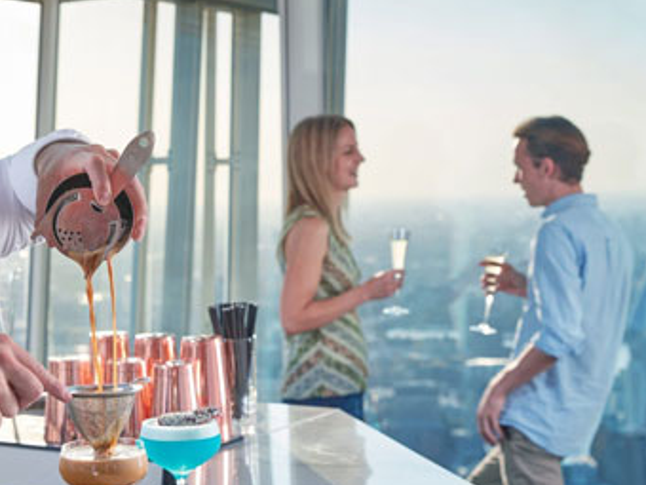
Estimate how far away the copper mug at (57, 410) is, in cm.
259.0
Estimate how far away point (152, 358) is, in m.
2.523
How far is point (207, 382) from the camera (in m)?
2.535
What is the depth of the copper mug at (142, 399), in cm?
241.4
